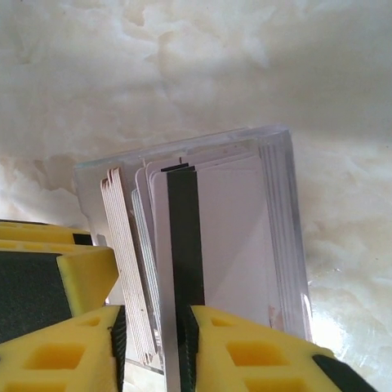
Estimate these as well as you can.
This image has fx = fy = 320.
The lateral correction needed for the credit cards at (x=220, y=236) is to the right.
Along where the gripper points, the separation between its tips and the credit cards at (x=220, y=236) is 0.8 inches.
